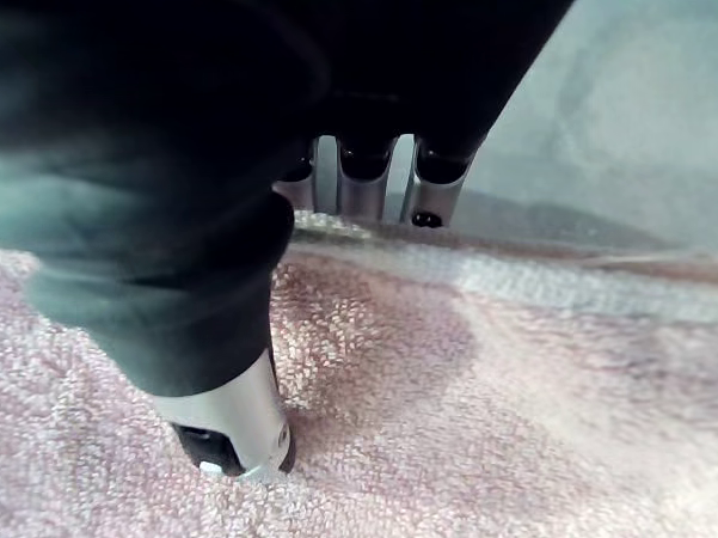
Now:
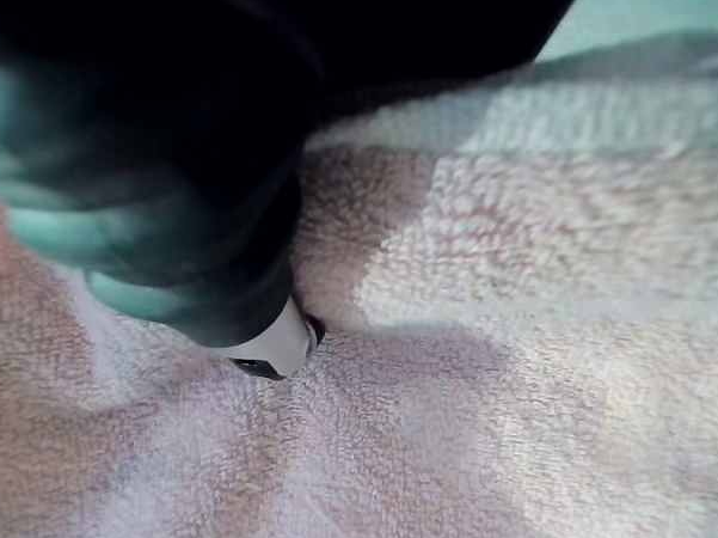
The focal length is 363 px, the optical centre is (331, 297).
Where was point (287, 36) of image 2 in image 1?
on the gripper
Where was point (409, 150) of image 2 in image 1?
moved
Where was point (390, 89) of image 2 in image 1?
moved
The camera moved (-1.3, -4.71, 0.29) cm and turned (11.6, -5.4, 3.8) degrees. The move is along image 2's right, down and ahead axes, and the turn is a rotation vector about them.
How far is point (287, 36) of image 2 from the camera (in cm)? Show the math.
In image 1: it moves with the camera, so can't triangulate
Depth ~ 4.8 cm
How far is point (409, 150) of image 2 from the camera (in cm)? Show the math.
In image 1: it moved, so can't triangulate
Depth ~ 7.3 cm
